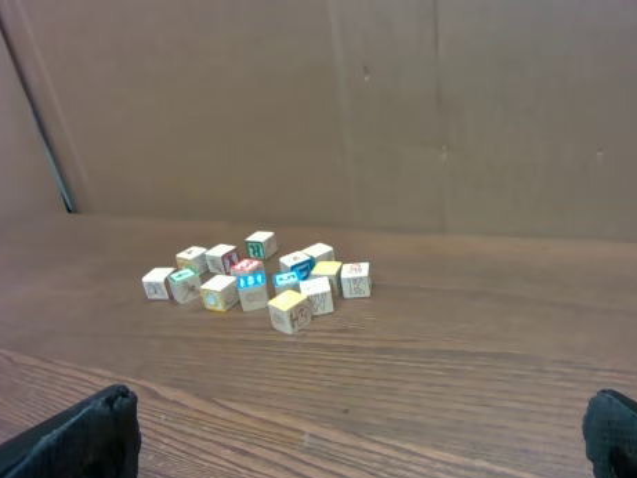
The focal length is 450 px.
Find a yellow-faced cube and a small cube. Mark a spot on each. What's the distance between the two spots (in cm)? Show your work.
Yellow-faced cube: at (220, 289), depth ≈ 50.2 cm
Small cube: at (288, 306), depth ≈ 45.2 cm
Gap in the image plane ≈ 8.6 cm
Depth gap = 50.2 − 45.2 = 5.0 cm
Distance = √(gap in the image plane² + depth gap²) = √(8.6² + 5.0²) = 9.9 cm
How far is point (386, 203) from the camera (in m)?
0.678
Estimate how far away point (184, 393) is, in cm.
39.2
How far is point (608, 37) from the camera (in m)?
0.484
